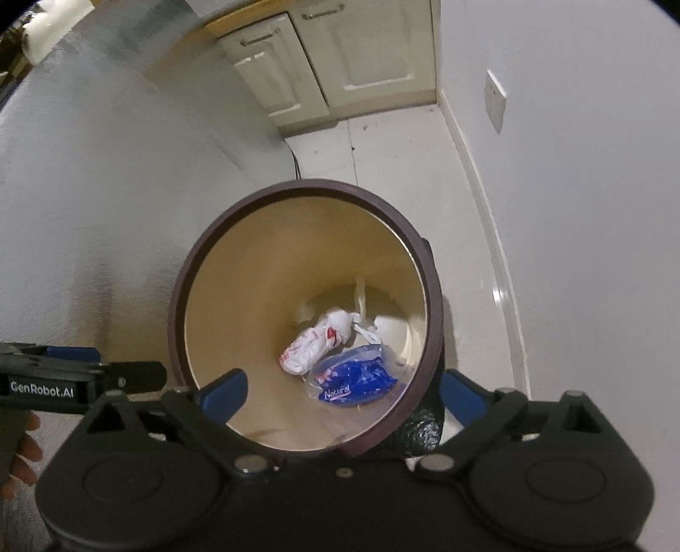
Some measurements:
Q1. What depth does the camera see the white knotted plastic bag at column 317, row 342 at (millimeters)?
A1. 457 millimeters

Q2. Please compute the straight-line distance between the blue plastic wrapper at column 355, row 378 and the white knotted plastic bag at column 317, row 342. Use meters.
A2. 0.077 meters

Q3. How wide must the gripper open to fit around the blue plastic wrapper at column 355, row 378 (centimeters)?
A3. 10.0 centimeters

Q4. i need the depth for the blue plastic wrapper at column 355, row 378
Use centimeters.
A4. 44.3 centimeters

